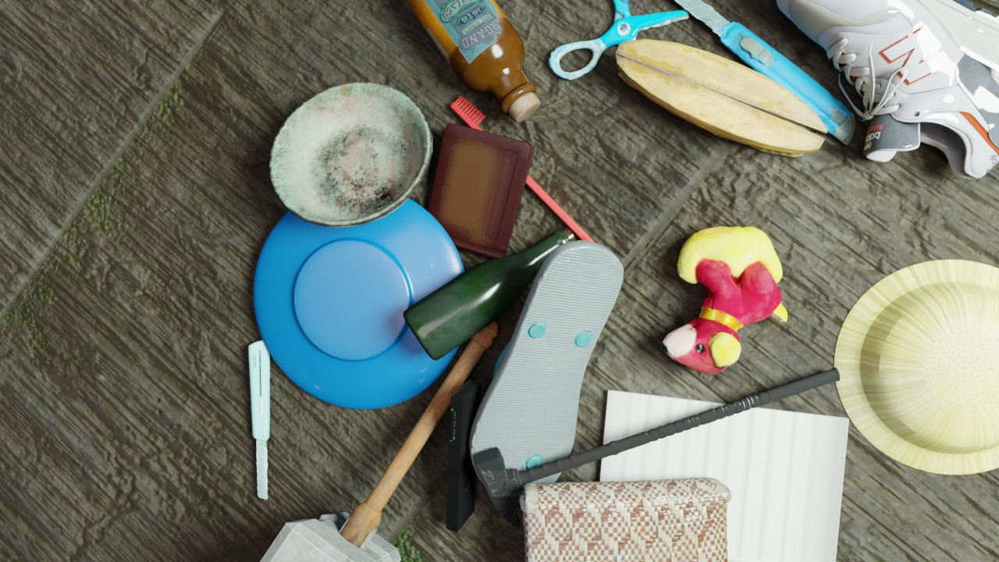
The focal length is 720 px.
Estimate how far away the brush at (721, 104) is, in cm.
63.3
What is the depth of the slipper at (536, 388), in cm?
63.7
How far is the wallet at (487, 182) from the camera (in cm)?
68.6
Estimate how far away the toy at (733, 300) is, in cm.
63.0
